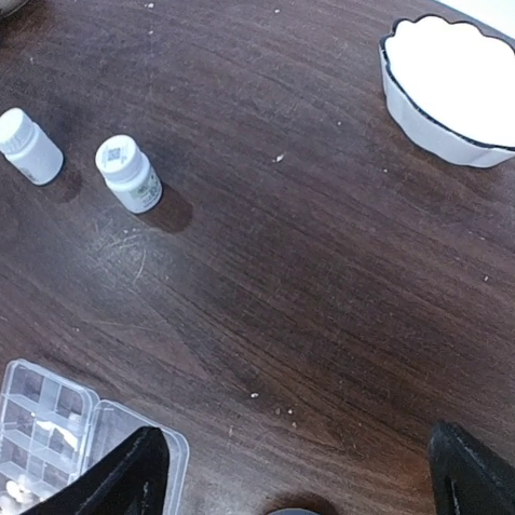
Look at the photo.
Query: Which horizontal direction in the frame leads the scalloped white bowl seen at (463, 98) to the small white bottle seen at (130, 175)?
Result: Left
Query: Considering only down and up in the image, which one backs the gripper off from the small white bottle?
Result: Down
